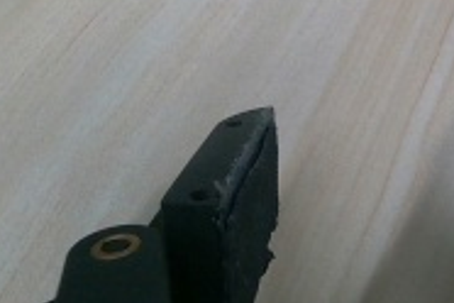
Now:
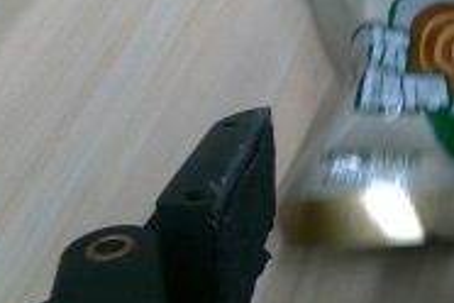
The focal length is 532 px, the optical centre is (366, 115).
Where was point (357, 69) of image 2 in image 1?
moved
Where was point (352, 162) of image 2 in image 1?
moved
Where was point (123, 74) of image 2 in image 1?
out of view
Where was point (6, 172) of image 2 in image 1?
out of view
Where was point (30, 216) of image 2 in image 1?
out of view
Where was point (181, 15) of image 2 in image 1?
out of view
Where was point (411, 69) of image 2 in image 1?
moved
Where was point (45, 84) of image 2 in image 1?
out of view
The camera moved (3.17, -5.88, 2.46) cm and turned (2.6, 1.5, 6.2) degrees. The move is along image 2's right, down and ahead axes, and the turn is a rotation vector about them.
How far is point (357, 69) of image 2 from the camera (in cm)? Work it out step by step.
In image 1: it moved, so can't triangulate
Depth by eye: about 12.7 cm
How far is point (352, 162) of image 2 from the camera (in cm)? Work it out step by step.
In image 1: it moved, so can't triangulate
Depth by eye: about 11.9 cm
